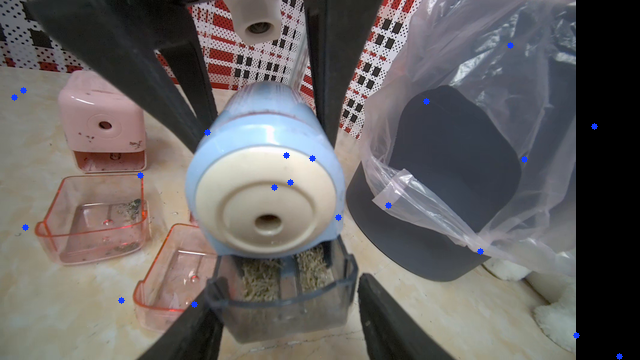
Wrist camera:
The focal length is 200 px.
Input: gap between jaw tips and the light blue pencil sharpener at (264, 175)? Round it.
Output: 0.06 metres.
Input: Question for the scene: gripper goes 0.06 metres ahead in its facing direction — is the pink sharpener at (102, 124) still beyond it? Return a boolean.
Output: True
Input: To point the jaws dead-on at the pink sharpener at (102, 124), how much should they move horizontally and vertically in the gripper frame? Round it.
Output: Left: 0.17 metres, up: 0.05 metres.
